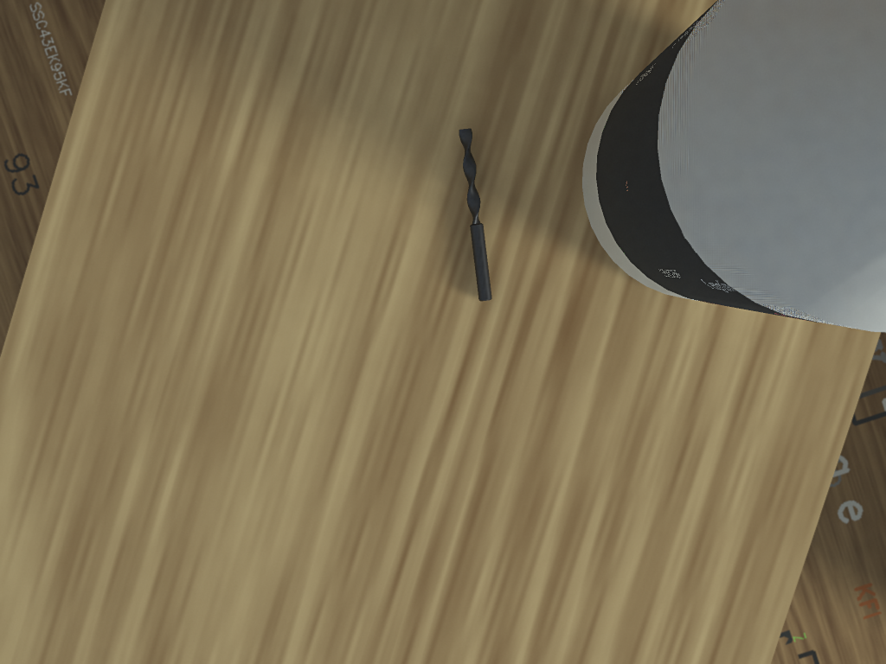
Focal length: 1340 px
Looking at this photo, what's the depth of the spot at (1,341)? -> 758 millimetres.
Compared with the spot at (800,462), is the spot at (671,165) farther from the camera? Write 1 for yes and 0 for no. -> 0
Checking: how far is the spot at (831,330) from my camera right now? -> 426 millimetres.
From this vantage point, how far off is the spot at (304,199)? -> 424 millimetres.
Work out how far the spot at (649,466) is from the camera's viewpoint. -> 428 millimetres.
